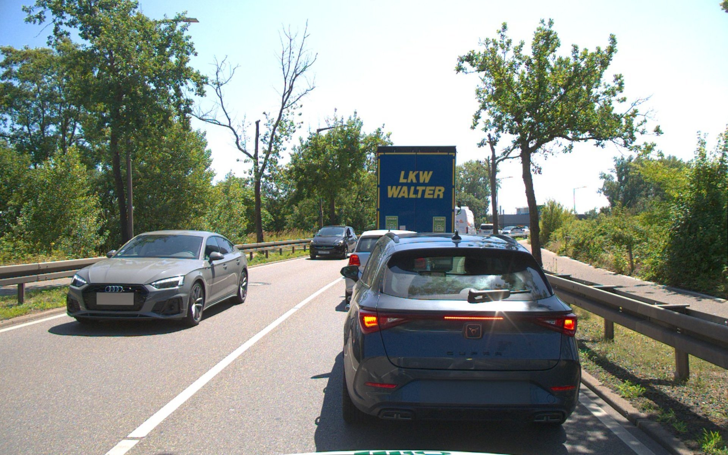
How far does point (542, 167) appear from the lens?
26547mm

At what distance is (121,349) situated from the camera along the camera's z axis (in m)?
7.52

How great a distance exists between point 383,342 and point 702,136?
1258 cm

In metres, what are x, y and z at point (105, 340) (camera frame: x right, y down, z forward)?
(-3.46, 1.46, 8.00)

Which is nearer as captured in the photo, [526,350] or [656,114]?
[526,350]

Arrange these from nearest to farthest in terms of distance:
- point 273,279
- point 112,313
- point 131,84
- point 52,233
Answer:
1. point 112,313
2. point 131,84
3. point 273,279
4. point 52,233

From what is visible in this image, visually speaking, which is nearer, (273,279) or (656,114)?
(656,114)

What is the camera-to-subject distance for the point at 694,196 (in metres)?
13.4

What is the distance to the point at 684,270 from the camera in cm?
1348

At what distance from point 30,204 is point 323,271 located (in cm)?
1706

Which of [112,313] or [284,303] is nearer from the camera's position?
[112,313]

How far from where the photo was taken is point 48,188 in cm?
2525

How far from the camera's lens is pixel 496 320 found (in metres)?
3.87

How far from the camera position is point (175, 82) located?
707 inches

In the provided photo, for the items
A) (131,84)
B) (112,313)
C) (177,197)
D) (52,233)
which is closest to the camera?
(112,313)

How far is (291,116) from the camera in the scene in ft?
93.8

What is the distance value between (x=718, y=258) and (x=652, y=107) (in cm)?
412

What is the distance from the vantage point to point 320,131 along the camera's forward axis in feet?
132

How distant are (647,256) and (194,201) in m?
20.9

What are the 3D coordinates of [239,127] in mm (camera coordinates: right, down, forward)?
(-5794, -4054, 27205)

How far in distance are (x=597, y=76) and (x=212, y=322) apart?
942 centimetres

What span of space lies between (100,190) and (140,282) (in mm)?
21033

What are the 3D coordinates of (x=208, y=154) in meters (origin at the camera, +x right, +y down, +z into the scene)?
(-8.55, -3.48, 32.39)
